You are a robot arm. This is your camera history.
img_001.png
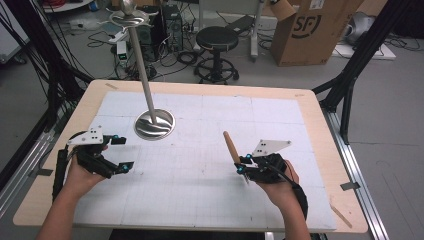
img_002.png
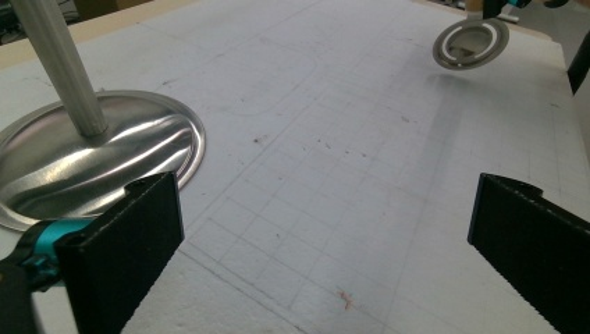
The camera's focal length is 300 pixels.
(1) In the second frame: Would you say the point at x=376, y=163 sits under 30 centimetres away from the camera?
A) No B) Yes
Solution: B
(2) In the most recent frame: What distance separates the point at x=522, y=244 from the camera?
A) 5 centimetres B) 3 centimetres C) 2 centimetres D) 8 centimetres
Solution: D
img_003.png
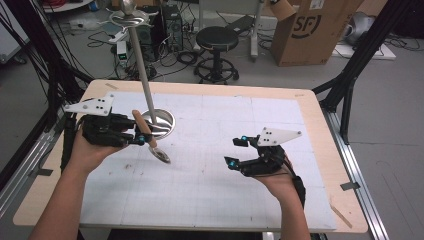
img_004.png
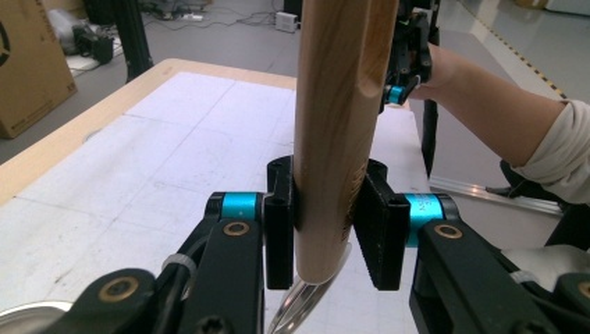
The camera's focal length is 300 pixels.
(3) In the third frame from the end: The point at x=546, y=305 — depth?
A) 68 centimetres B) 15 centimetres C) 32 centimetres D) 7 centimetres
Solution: D
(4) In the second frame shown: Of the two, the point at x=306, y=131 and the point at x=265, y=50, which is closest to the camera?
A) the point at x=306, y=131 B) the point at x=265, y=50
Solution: A
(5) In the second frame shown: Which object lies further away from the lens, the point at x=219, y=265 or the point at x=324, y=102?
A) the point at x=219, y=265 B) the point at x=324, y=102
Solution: B
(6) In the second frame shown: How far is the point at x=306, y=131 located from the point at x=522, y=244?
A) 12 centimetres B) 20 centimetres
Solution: B
